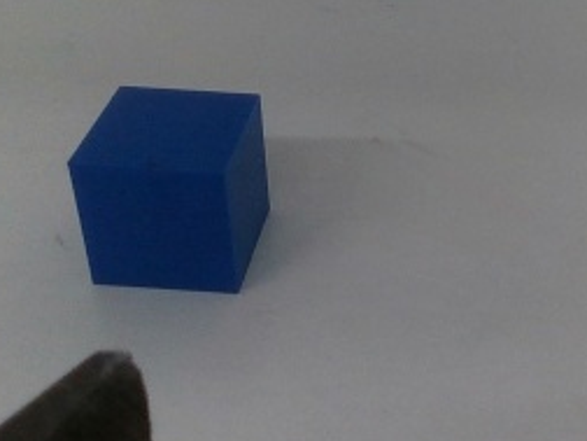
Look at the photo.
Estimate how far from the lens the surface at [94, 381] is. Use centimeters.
10.8 cm.

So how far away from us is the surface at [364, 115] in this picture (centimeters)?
It's about 46.0 cm away.

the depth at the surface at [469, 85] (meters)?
0.481 m or so.

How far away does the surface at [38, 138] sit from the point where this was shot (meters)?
Its depth is about 0.457 m.

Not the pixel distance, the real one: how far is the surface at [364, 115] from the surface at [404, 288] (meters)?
That's roughly 0.118 m.

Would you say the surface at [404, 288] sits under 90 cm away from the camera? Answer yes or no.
yes

